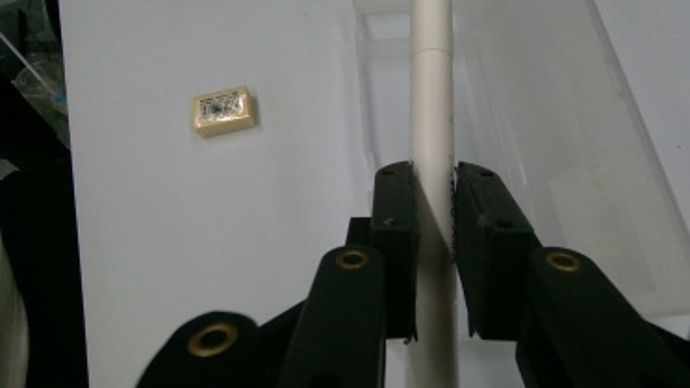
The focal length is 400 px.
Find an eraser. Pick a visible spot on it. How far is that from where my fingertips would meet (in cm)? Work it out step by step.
Where the fingertips would meet: at (424, 188), depth ≈ 11.2 cm
Eraser: at (223, 110), depth ≈ 23.2 cm
Forward = object depth − fingertip depth = 23.2 − 11.2 = 12.0 cm
Right of the fingertips ≈ -10.6 cm
Down from the fingertips ≈ -3.8 cm
Distance = √(forward² + right² + down²) = √(12.0² + (-10.6)² + (-3.8)²) = 16.5 cm
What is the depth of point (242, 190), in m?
0.226
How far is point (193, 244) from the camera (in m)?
0.214
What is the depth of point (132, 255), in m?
0.212
